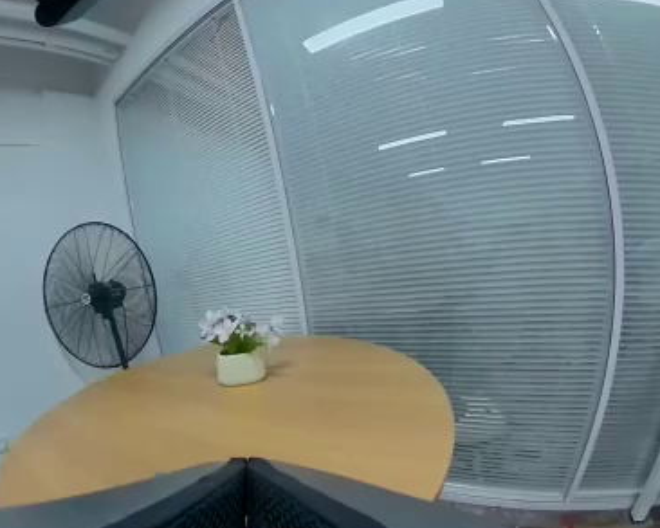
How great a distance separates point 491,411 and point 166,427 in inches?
39.82

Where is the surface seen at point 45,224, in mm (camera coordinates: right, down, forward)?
(-1557, -333, 1039)

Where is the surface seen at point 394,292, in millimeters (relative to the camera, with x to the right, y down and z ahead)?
(218, 93, 948)

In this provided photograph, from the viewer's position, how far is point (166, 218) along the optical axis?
50.89 inches

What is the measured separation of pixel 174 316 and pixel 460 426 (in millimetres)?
1479

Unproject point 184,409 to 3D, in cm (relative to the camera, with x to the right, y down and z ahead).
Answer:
(-29.0, 29.8, 45.0)

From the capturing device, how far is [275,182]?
1.064m

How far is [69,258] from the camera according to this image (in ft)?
3.146

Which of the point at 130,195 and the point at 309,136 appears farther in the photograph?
the point at 130,195

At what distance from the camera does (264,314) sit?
3.700ft

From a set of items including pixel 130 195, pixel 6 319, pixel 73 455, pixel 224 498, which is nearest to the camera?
pixel 224 498

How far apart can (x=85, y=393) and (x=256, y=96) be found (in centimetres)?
126.3

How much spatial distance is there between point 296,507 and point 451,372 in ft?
3.216

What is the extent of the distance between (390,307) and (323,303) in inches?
9.65

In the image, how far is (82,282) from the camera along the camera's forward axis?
3.292 feet

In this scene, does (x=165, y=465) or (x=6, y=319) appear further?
(x=6, y=319)

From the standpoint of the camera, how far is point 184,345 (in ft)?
4.381

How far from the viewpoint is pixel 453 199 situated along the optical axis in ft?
2.843

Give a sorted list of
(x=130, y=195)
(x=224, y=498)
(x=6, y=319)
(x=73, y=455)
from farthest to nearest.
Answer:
(x=130, y=195) → (x=6, y=319) → (x=73, y=455) → (x=224, y=498)

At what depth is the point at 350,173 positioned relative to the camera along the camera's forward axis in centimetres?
96.7

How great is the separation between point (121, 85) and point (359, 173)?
1.660 m

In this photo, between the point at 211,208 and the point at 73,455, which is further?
the point at 211,208

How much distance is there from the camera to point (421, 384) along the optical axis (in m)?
0.519
